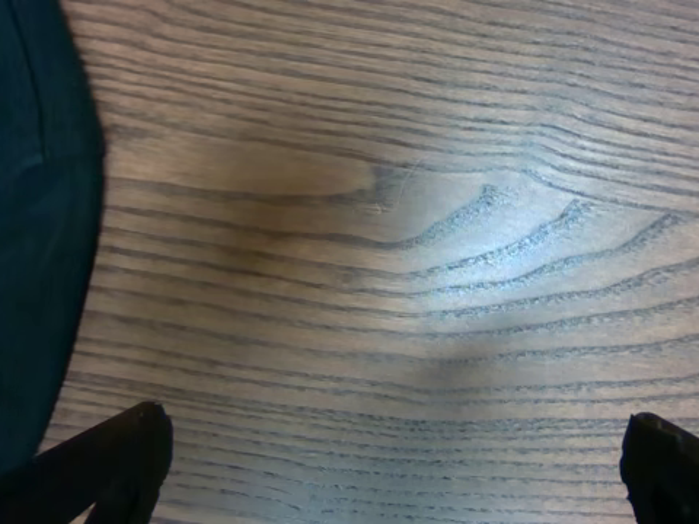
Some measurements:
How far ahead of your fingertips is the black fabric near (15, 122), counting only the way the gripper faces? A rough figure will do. 3 in
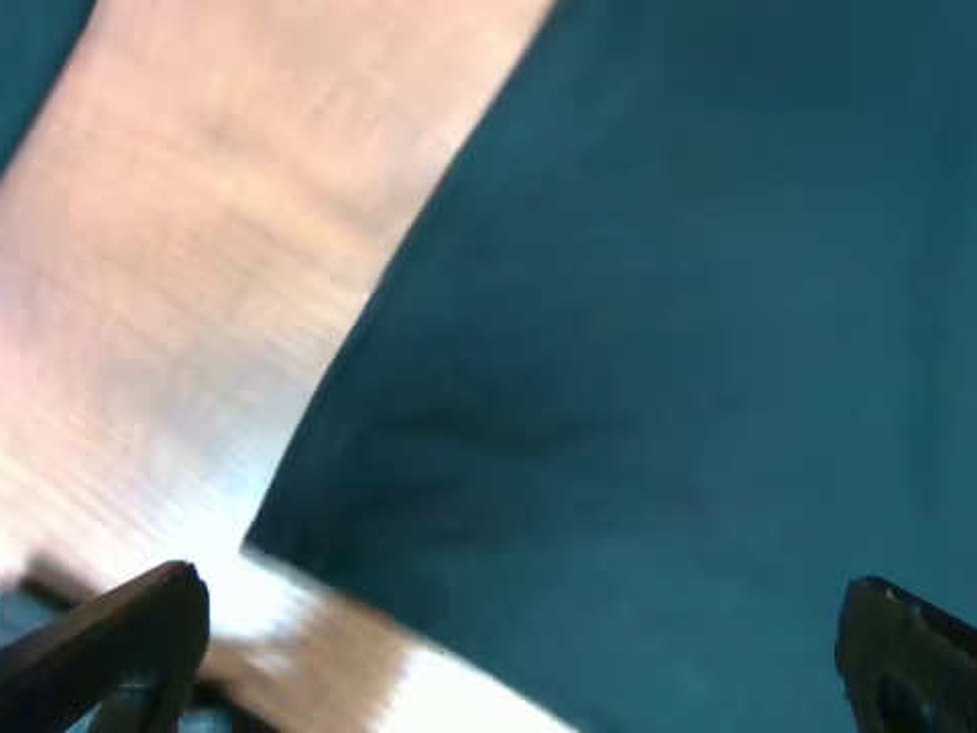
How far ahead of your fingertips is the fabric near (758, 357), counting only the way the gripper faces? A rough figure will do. 7 in
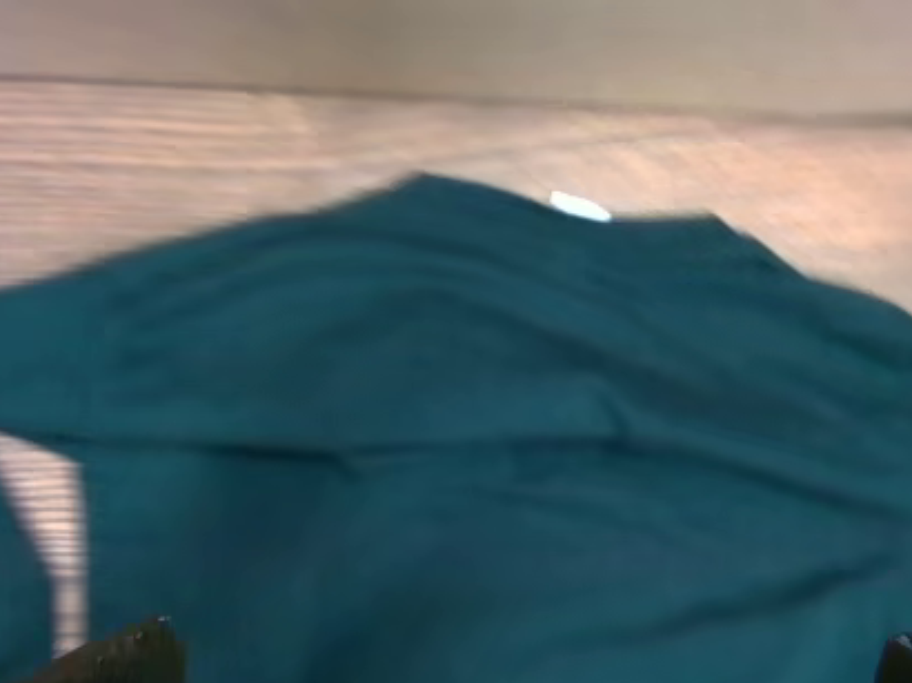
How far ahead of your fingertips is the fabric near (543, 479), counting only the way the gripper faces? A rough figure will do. 10 in
